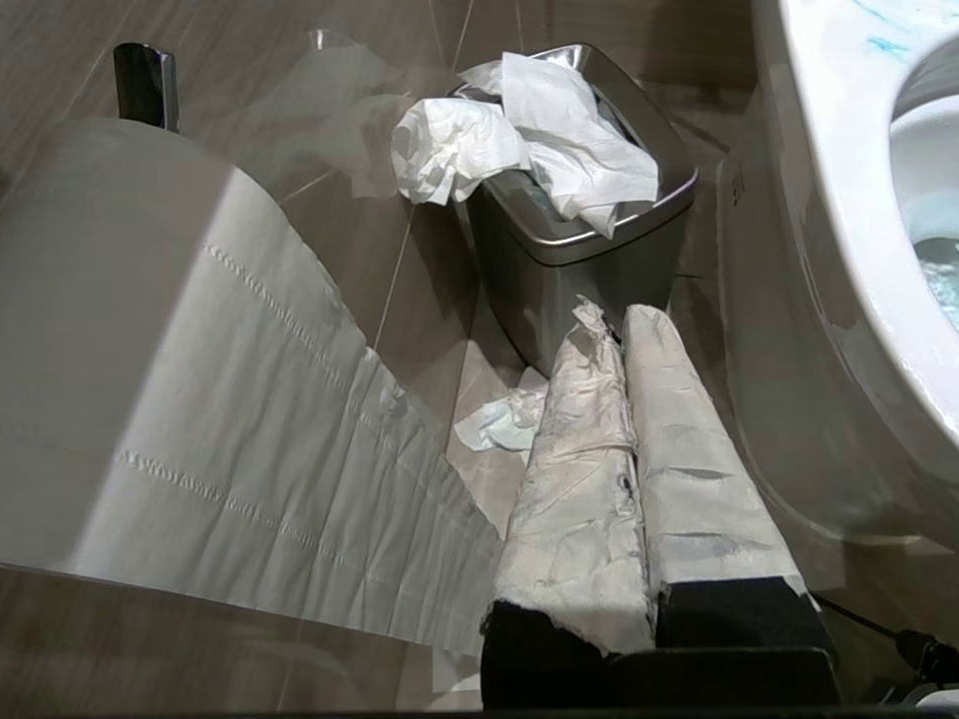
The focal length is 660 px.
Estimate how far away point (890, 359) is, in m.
0.35
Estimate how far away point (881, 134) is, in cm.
39.4
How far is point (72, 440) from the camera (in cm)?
12.0
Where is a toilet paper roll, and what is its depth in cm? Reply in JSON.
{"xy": [116, 350], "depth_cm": 12.7}
